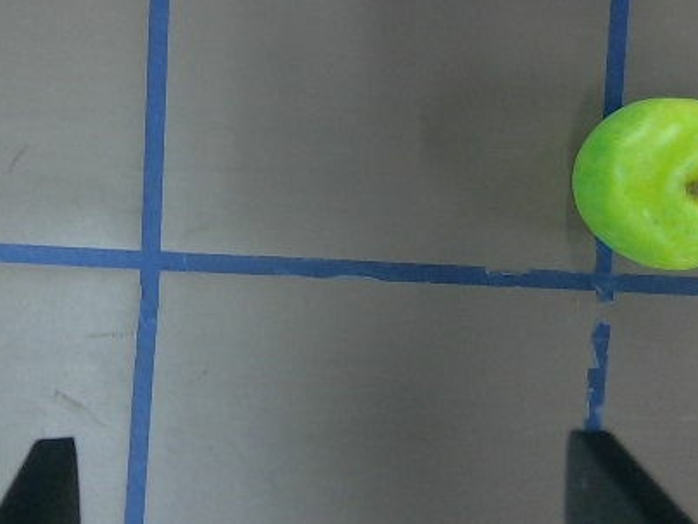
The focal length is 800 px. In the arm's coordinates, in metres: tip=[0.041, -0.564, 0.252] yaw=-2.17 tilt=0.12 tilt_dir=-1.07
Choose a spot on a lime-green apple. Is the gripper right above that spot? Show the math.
Lime-green apple: at (671, 177)
Going straight down, the gripper lands at: (255, 272)
Gap right in the image ≈ 0.184 m
Gap up in the image ≈ 0.047 m
Image right, in the arm's axes = (cos(yaw), sin(yaw)) = (cos(-2.17), sin(-2.17)) = (-0.564, -0.826)
Image up, in the arm's axes = (-sin(yaw), cos(yaw)) = (0.826, -0.564)
Move = gap right × image right + gap up × image up = 0.184 × (-0.564, -0.826) + 0.047 × (0.826, -0.564) = (-0.065, -0.178) m
New position = tip + move = (0.041, -0.564) + (-0.065, -0.178) = (-0.024, -0.742) m
Length of the move = √((-0.065)² + (-0.178)²) = 0.189 m
Lined up (within 0.02 m)? 0.189 ≥ 0.02, so no
